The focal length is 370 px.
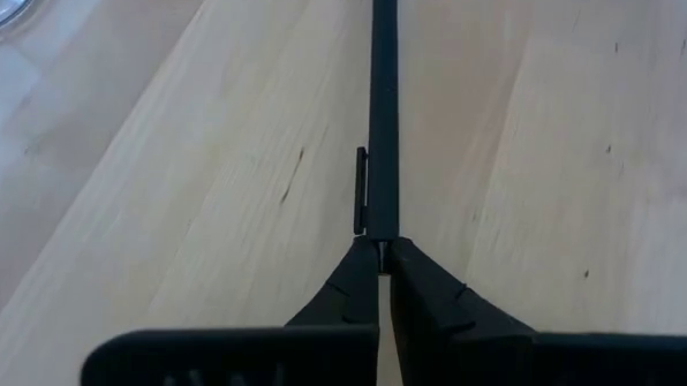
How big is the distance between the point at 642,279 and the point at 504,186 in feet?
0.164

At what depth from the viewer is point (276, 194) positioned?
13.3cm

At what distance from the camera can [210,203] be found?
13.4 centimetres

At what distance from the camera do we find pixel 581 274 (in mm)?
114

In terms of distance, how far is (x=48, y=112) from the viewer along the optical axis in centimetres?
15.5

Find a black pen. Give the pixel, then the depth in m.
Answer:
[383, 111], 0.132 m

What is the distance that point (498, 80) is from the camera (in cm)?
14.3

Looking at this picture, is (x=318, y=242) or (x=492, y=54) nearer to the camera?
(x=318, y=242)

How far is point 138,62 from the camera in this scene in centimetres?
16.1

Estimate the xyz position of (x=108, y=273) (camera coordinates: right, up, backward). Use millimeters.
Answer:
(-79, -27, -128)

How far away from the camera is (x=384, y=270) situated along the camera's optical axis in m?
0.091

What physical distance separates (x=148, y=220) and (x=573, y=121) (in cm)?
15.8

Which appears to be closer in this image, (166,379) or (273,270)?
(166,379)

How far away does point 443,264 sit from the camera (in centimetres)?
11.9

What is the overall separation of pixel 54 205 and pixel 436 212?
139mm

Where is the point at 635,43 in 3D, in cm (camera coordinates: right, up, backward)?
(11.7, 6.0, -14.4)

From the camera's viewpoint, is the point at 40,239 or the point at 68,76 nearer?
the point at 40,239

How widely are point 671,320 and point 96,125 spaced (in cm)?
21.2
